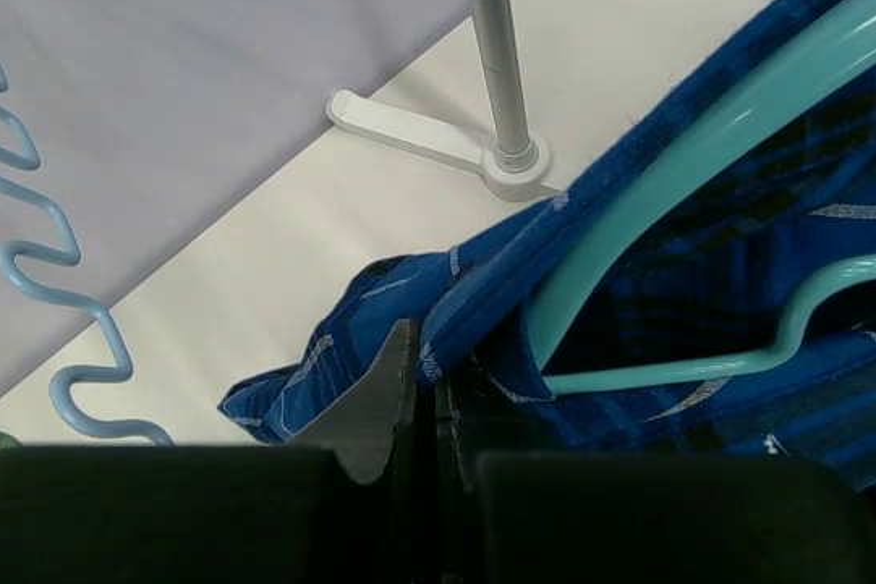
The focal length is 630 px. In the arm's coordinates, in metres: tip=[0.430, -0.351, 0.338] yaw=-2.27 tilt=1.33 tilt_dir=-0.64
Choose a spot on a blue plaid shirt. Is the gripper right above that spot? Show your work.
Blue plaid shirt: pixel (852, 181)
Spot straight below the gripper: (527, 490)
Error right in the picture ≈ 0.086 m
Error up in the picture ≈ 0.017 m
Picture right, in the arm's axes = (cos(yaw), sin(yaw)) = (cos(-2.27), sin(-2.27)) = (-0.644, -0.765)
Picture up, in the arm's axes = (-sin(yaw), cos(yaw)) = (0.765, -0.644)
Move = error right · picture right + error up · picture up = 0.086 · (-0.644, -0.765) + 0.017 · (0.765, -0.644) = (-0.042, -0.077) m
Goal = tip + move = (0.430, -0.351) + (-0.042, -0.077) = (0.388, -0.428) m
Distance to move = √((-0.042)² + (-0.077)²) = 0.088 m
Lined up (within 0.02 m)? 0.088 ≥ 0.02, so no
